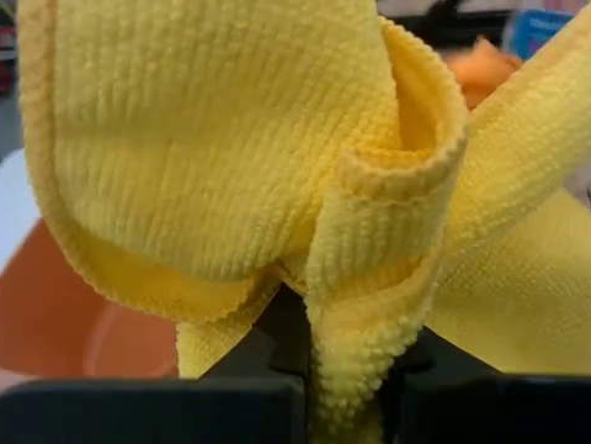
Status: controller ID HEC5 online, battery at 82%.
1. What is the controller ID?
The controller ID is HEC5.
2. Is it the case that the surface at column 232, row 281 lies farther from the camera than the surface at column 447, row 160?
Yes.
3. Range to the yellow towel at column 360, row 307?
2.7in.
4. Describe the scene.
A yellow, ribbed cloth fills most of the view, bunched up close to the camera between dark gripper fingers. Behind it on the left is a blurry orange-brown object with something white beside it. A small orange shape and a bit of blue are visible at the upper right.
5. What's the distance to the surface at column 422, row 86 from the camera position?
3.0in.
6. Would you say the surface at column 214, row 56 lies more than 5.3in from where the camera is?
No.
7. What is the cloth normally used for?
It is normally used for wiping and cleaning surfaces.
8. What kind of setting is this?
A cluttered indoor workspace, blurred behind the close-up.
